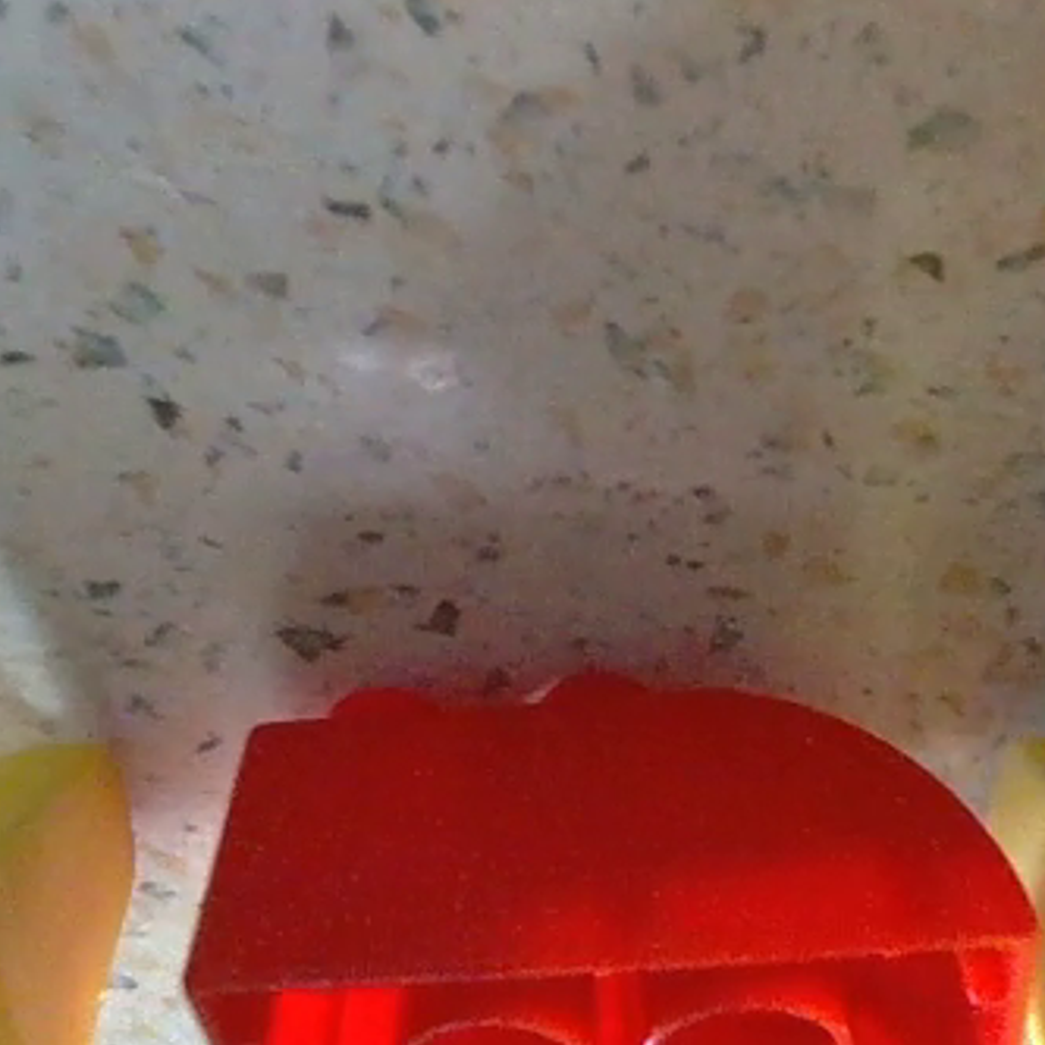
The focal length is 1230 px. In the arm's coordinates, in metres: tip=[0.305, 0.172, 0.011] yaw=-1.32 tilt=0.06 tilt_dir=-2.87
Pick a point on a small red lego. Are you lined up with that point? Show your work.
Small red lego: at (607, 883)
Spot straight below the gripper: (556, 804)
Offset right in the picture ≈ 0.003 m
Offset up in the picture ≈ 0.015 m (measured parallel to the ground, though from here the point appears below the landing spot)
Picture right, in the arm's axes = (cos(yaw), sin(yaw)) = (cos(-1.32), sin(-1.32)) = (0.248, -0.969)
Picture up, in the arm's axes = (-sin(yaw), cos(yaw)) = (0.969, 0.248)
Move = offset right · picture right + offset up · picture up = 0.003 · (0.248, -0.969) + 0.015 · (0.969, 0.248) = (0.015, 0.001) m
New position = tip + move = (0.305, 0.172) + (0.015, 0.001) = (0.320, 0.173) m
Distance to move = √(0.015² + 0.001²) = 0.015 m
Lined up (within 0.02 m)? 0.015 < 0.02, so yes
